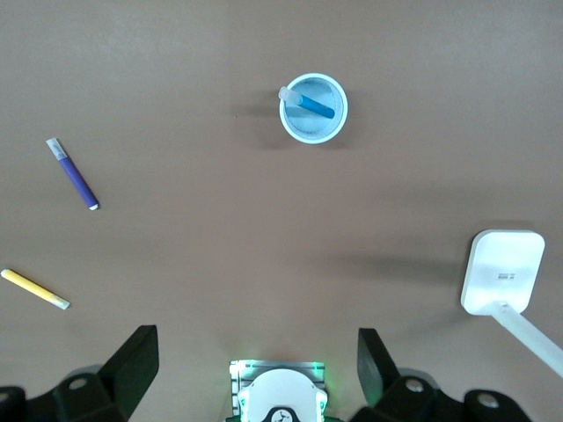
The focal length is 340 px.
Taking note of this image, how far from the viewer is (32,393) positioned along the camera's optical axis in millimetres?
743

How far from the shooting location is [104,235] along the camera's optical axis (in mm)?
619

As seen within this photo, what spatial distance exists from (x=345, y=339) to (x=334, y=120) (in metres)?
0.431

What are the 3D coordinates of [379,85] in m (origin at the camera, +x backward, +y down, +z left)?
(-0.527, -0.197, -0.149)

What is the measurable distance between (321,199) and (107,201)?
0.376 metres

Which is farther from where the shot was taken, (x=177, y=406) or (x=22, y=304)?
(x=177, y=406)

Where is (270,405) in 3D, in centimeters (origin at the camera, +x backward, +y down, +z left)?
(-62.6, 35.8, 2.4)

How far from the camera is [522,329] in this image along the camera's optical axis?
1.785ft

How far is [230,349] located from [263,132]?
0.439m

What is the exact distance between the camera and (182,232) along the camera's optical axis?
0.614m

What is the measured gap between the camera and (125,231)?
24.25 inches

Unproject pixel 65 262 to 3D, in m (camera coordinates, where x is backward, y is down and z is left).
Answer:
(-0.639, 0.095, 0.413)

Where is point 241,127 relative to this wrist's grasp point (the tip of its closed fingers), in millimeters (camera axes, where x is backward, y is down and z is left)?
(-389, -198, 58)

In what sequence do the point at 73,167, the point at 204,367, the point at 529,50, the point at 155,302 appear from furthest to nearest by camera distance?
the point at 204,367
the point at 155,302
the point at 73,167
the point at 529,50

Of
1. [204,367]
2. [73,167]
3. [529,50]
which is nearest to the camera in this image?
[529,50]

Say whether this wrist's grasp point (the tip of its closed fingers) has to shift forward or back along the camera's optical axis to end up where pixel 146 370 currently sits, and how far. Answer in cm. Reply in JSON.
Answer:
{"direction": "back", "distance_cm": 2.5}

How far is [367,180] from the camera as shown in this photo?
575 millimetres

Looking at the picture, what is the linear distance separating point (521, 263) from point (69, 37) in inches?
32.74

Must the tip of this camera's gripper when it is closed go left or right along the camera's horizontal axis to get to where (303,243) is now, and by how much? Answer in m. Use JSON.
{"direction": "right", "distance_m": 0.047}

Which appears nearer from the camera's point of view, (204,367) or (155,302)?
(155,302)

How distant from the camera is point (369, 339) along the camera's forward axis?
0.441 feet

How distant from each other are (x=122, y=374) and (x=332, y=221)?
506 mm

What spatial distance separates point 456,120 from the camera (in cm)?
54.0

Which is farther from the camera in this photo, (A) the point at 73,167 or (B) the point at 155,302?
(B) the point at 155,302

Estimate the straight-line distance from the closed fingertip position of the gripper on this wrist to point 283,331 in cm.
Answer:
54.1

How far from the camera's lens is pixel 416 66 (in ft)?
1.696

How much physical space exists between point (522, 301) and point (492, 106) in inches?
14.00
